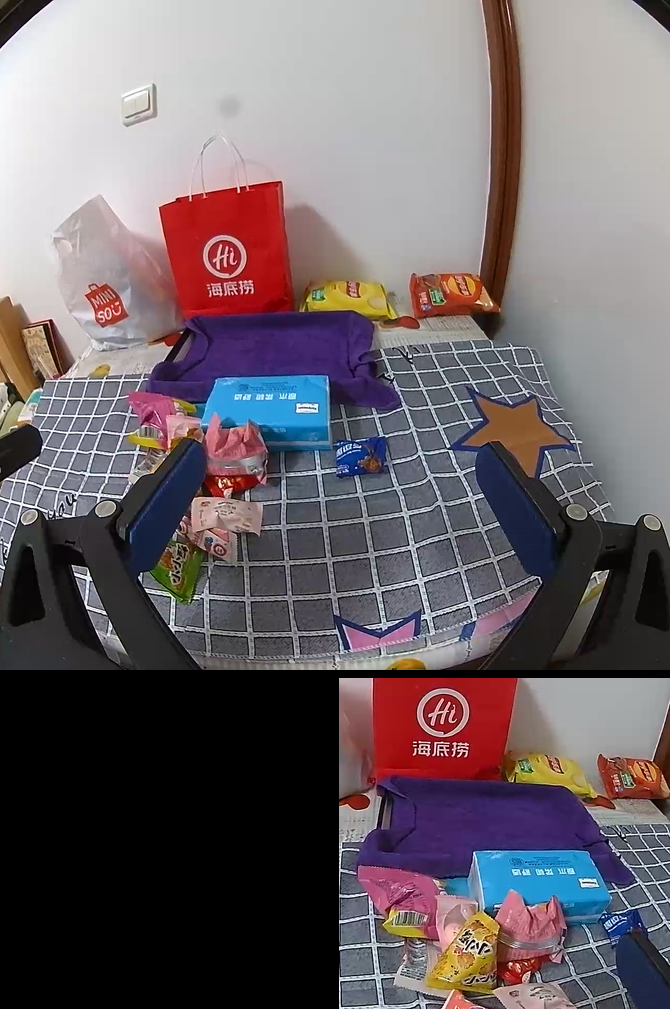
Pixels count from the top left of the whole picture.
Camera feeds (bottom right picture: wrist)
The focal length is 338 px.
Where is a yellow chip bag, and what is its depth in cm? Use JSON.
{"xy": [549, 771], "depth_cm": 65.0}
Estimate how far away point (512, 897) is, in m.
0.333
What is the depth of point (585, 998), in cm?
31.0
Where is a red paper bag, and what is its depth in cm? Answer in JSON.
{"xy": [445, 708], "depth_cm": 51.3}
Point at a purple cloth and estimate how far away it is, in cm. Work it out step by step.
Position in the image: (483, 818)
Edges: (378, 825), (605, 837)
Size in pixels = √((605 - 378)² + (837 - 825)²) = 227 px
Actual size ≈ 34.6 cm
Distance = focal length × actual size / size in pixels = 338 × 34.6 / 227 = 51.5 cm
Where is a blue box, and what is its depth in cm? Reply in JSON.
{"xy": [538, 883], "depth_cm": 37.3}
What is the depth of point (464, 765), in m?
0.579
